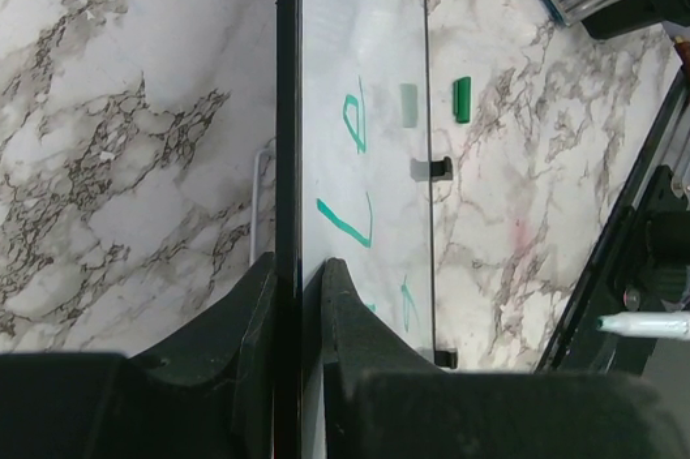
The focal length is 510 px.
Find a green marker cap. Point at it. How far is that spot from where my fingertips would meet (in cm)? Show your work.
Where the fingertips would meet: at (297, 272), depth ≈ 14.9 cm
Green marker cap: at (462, 98), depth ≈ 45.7 cm
Forward = object depth − fingertip depth = 45.7 − 14.9 = 30.8 cm
Right of the fingertips ≈ 13.5 cm
Down from the fingertips ≈ -11.7 cm
Straight-line distance = √(forward² + right² + down²) = √(30.8² + 13.5² + (-11.7)²) = 35.6 cm
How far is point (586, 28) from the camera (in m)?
0.580
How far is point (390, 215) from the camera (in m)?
0.254
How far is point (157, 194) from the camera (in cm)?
31.8
